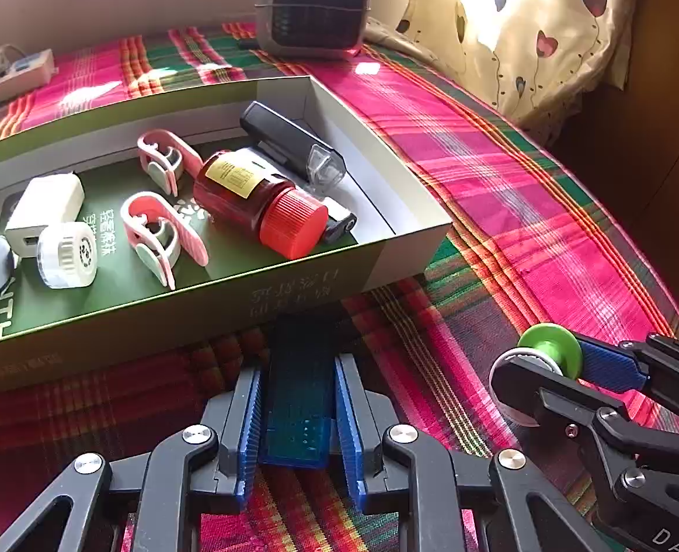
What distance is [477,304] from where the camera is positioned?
0.551 feet

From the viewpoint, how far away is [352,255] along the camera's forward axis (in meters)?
0.126

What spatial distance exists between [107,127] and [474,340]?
229 mm

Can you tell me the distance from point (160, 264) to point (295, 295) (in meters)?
0.054

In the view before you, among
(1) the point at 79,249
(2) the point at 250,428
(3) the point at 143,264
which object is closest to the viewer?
(2) the point at 250,428

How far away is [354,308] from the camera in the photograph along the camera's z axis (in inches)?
5.99

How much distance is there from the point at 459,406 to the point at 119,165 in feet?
0.713

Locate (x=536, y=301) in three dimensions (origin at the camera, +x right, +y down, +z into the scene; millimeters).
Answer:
(110, 14, 178)

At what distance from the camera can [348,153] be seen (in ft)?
0.662

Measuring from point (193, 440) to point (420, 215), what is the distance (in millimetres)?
132

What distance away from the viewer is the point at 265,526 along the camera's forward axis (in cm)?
9.3

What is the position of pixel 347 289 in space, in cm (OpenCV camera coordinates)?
(0.3, 0.5, 14.7)

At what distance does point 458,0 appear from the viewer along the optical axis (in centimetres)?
43.8

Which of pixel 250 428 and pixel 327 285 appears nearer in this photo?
pixel 250 428

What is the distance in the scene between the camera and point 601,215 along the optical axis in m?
0.264

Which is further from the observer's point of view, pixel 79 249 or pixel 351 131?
pixel 351 131

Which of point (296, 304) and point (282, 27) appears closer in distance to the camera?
point (296, 304)

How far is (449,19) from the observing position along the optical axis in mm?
469

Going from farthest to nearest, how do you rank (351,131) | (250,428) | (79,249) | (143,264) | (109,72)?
1. (109,72)
2. (351,131)
3. (143,264)
4. (79,249)
5. (250,428)

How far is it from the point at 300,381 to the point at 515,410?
3.35 inches

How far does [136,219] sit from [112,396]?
0.074m

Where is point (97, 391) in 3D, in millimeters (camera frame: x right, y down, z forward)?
(-87, 43, 105)

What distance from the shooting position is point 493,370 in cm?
12.2
